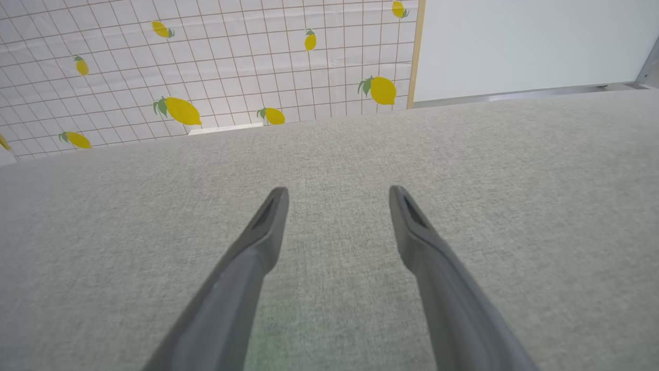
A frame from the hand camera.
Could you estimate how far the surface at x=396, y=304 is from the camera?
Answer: The camera is 10.7 centimeters from the surface at x=396, y=304.
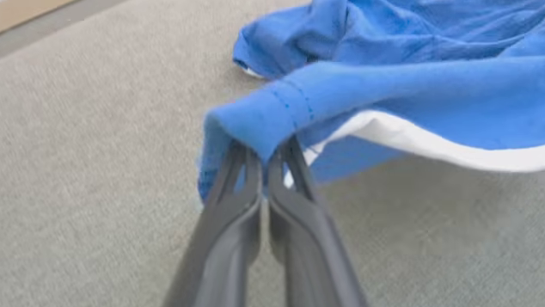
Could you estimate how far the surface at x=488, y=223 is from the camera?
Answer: The camera is 28.1 centimeters from the surface at x=488, y=223.
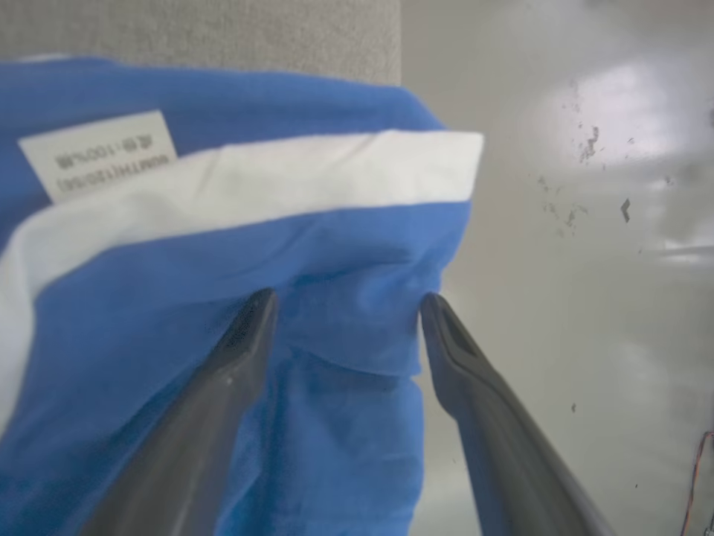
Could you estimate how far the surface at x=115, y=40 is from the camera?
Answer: The camera is 10.8 centimeters from the surface at x=115, y=40.
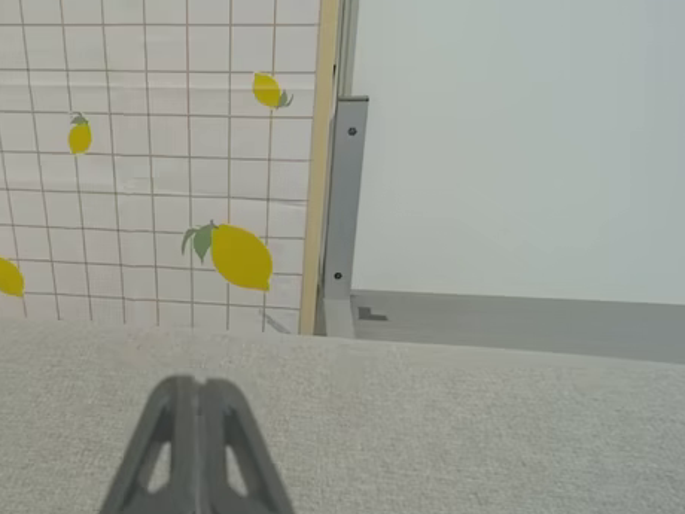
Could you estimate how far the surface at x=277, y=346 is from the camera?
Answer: The camera is 45.1 centimeters from the surface at x=277, y=346.
